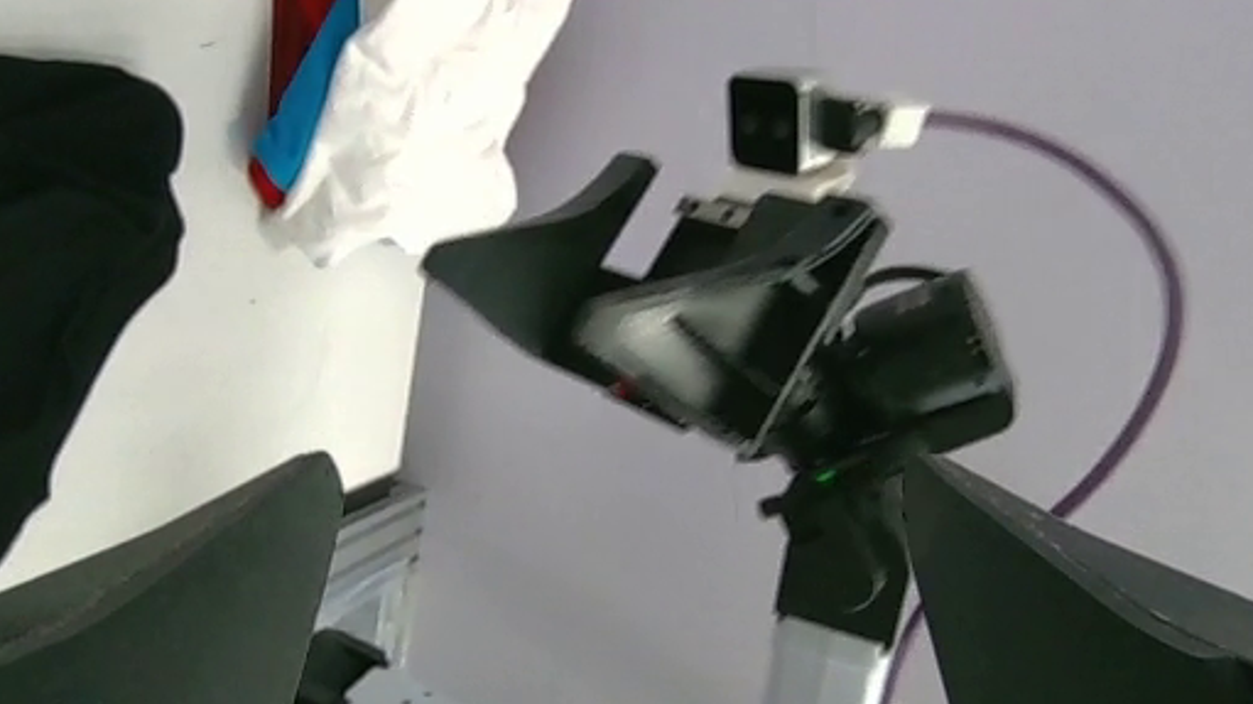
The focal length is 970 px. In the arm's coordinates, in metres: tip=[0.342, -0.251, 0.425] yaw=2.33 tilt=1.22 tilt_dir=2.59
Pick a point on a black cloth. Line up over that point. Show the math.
Black cloth: pixel (8, 214)
Going straight down, the gripper lands: left of the image
Offset right in the image ≈ 0.165 m
Offset up in the image ≈ -0.112 m
Image right, in the arm's axes = (cos(yaw), sin(yaw)) = (cos(2.33), sin(2.33)) = (-0.688, 0.725)
Image up, in the arm's axes = (-sin(yaw), cos(yaw)) = (-0.725, -0.688)
Move = offset right × image right + offset up × image up = 0.165 × (-0.688, 0.725) + (-0.112) × (-0.725, -0.688) = (-0.032, 0.197) m
New position = tip + move = (0.342, -0.251) + (-0.032, 0.197) = (0.310, -0.054) m
Distance to move = √((-0.032)² + 0.197²) = 0.200 m
Lined up already (within 0.02 m)? 0.200 ≥ 0.02, so no
